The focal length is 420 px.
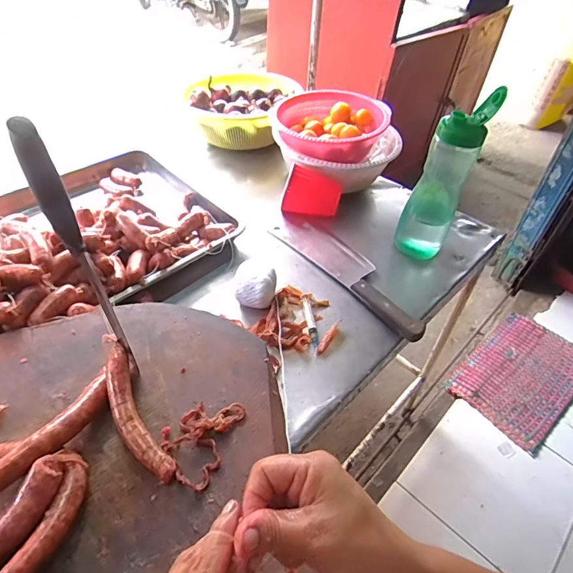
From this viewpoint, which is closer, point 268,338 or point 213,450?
point 213,450

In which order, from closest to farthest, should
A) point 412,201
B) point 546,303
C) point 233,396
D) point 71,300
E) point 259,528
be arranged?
point 259,528 → point 233,396 → point 71,300 → point 412,201 → point 546,303

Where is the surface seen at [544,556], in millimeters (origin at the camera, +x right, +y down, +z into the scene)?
(637, 667, 1038)

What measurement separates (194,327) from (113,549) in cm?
25.2

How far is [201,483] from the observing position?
0.403m

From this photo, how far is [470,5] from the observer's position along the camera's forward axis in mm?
1782

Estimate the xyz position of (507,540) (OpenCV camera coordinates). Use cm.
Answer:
(55.8, 64.1, 106.3)

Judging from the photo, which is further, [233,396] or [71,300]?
[71,300]

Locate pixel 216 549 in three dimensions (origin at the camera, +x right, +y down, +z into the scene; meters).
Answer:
(-0.042, 0.157, 0.252)

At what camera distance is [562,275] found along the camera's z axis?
1.696 metres

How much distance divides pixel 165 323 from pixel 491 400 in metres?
1.164

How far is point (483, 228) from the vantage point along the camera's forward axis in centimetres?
87.1

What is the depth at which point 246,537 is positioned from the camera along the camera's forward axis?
249 millimetres

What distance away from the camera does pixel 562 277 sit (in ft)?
5.625

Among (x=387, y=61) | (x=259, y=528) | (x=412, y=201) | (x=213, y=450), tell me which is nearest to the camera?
(x=259, y=528)

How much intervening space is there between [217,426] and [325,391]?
196 mm

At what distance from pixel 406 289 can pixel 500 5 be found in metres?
1.810

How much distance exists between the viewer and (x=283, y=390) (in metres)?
0.593

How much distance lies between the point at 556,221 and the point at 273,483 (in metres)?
1.665

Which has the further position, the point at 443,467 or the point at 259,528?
the point at 443,467

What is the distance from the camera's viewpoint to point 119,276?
2.141 feet

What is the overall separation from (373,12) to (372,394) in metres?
1.253

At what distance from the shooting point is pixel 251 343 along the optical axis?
523mm
